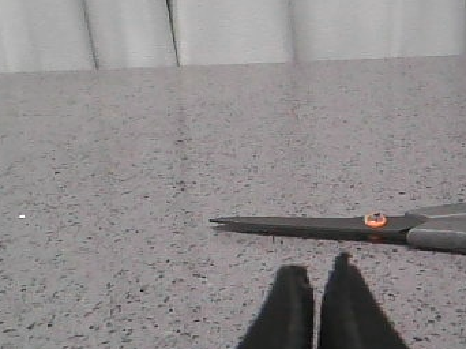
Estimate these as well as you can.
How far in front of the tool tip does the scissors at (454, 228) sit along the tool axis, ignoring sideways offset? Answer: 0.174 meters
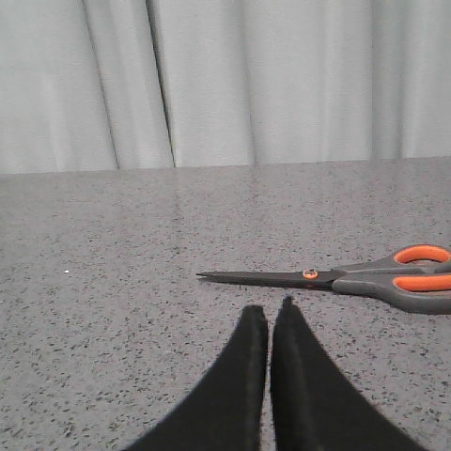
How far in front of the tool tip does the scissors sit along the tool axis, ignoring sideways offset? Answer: 0.174 meters
